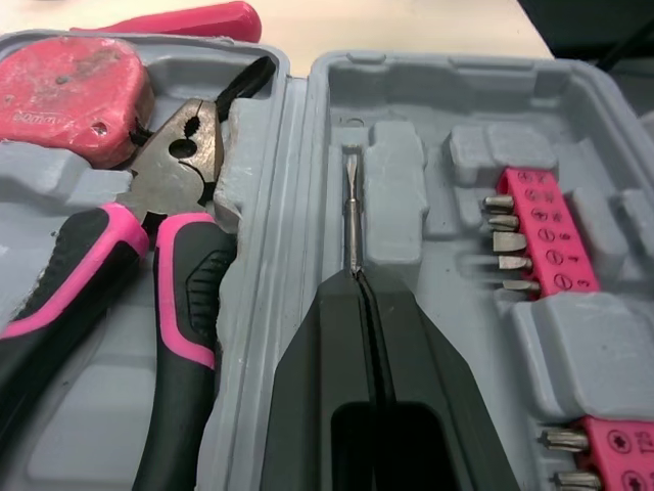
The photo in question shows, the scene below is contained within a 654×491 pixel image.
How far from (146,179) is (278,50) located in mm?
78

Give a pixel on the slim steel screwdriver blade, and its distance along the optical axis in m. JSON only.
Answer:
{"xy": [352, 216], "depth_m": 0.120}

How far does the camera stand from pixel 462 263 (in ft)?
0.407

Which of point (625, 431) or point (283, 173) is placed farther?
point (283, 173)

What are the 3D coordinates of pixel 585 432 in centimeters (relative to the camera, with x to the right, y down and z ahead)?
(5.8, 4.2, 9.0)

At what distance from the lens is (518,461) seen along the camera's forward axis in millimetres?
92

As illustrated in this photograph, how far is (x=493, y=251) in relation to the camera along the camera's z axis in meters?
0.126

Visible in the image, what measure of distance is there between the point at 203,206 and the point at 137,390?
0.056 meters

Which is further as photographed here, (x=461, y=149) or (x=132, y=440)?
(x=461, y=149)

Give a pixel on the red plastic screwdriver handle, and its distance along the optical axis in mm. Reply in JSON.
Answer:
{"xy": [194, 17], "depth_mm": 179}

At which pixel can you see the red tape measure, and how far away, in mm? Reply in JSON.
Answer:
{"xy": [65, 87], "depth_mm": 142}

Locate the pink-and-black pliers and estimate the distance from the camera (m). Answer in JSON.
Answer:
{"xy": [184, 306], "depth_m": 0.097}

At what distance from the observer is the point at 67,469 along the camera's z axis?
0.270 ft

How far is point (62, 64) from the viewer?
0.147 m

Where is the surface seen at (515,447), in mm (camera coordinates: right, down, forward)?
(45, 48, 94)

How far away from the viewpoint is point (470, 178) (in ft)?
0.432

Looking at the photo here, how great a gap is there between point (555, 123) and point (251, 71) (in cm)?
12.3

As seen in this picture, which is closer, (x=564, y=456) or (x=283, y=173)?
(x=564, y=456)

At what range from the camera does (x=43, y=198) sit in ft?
0.397

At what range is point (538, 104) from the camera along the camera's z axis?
0.520 ft
